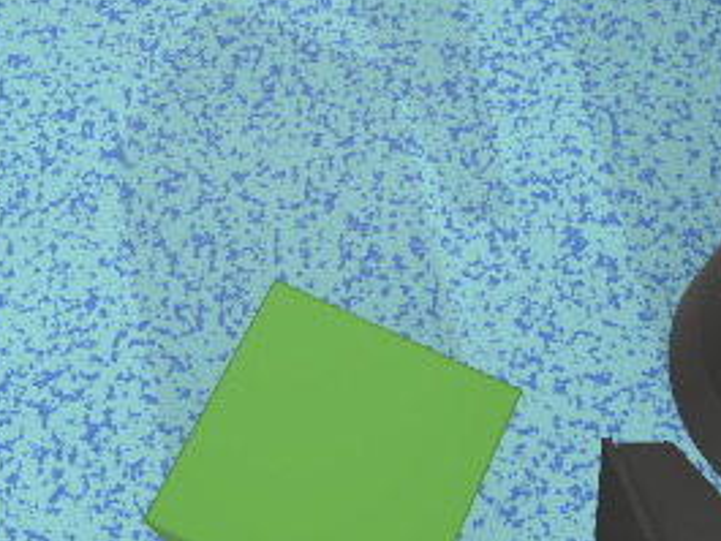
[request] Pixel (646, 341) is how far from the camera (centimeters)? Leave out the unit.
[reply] 15.7
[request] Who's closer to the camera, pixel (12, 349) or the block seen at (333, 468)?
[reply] block seen at (333, 468)
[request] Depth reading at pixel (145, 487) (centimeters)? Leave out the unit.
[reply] 14.7
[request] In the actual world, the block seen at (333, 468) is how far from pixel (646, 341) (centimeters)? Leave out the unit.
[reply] 6.3
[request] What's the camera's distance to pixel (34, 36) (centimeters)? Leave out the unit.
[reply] 17.7
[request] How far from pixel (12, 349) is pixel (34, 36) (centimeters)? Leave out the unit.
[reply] 5.5
